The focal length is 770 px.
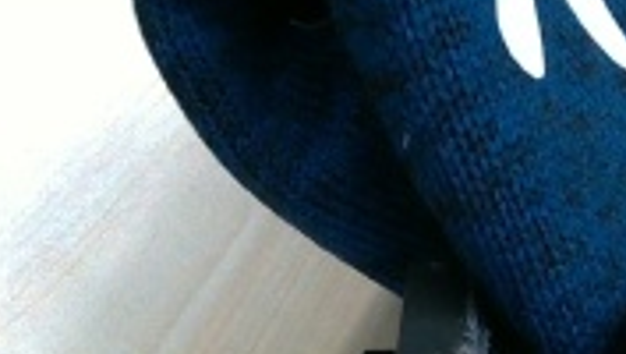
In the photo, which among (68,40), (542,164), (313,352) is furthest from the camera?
(68,40)

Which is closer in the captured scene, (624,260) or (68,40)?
(624,260)

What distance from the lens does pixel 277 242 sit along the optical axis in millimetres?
213

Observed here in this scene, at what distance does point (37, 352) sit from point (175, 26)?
0.123m

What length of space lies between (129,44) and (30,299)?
0.074 m

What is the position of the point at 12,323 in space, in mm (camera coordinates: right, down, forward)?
(-70, 36, 198)

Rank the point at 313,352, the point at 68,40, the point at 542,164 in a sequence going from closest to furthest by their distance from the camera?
the point at 542,164
the point at 313,352
the point at 68,40

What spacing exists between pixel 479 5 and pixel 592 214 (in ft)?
0.090

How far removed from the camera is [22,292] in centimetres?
20.1

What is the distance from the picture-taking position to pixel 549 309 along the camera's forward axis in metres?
0.084

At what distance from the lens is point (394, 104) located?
0.087 metres

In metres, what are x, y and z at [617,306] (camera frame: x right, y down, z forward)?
(0.036, 0.015, 0.085)

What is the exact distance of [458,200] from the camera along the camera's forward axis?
0.281 ft

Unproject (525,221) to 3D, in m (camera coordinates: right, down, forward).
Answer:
(0.024, 0.005, 0.084)

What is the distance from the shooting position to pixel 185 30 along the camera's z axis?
0.328ft

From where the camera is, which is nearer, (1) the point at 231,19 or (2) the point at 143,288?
(1) the point at 231,19

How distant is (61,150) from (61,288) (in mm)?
36

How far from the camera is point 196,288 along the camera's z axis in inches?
8.11

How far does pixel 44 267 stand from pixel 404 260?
0.125 meters

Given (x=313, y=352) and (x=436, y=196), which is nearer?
(x=436, y=196)

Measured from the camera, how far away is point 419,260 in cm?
10.2

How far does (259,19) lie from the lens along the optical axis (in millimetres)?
104

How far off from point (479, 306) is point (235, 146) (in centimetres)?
3.7
